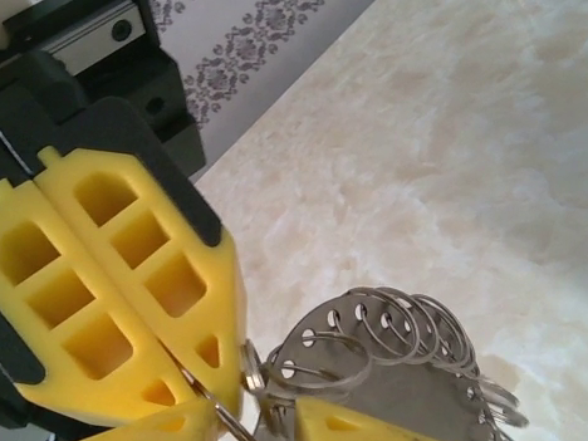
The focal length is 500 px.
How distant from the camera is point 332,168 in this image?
1.679 ft

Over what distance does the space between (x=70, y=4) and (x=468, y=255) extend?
29.2 centimetres

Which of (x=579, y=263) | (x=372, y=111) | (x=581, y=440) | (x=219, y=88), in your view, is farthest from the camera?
(x=219, y=88)

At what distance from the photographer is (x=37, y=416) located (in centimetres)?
44.1

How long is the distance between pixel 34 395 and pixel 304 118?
1.845ft

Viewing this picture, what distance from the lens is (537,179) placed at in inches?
13.55

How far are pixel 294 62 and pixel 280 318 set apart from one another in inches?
18.16

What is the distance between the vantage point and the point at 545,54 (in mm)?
415

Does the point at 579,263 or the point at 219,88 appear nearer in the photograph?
the point at 579,263

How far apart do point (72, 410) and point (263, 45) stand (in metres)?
0.700

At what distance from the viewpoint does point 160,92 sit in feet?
0.461

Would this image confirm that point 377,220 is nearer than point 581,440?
No

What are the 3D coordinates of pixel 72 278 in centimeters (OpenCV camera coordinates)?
(-4.3, 1.1, 9.3)

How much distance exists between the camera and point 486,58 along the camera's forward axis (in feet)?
1.515

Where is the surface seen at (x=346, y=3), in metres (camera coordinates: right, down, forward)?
(0.075, -0.320, 0.743)

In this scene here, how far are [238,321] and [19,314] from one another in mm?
42

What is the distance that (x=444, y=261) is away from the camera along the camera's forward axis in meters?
0.349

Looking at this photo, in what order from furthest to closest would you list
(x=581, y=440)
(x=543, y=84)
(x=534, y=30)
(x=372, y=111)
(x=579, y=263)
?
(x=372, y=111) > (x=534, y=30) > (x=543, y=84) > (x=579, y=263) > (x=581, y=440)

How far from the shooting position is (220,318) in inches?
3.86

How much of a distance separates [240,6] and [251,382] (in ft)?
2.228

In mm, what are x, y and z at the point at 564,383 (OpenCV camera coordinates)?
(135, 82, 255)

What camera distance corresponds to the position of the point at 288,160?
582 mm
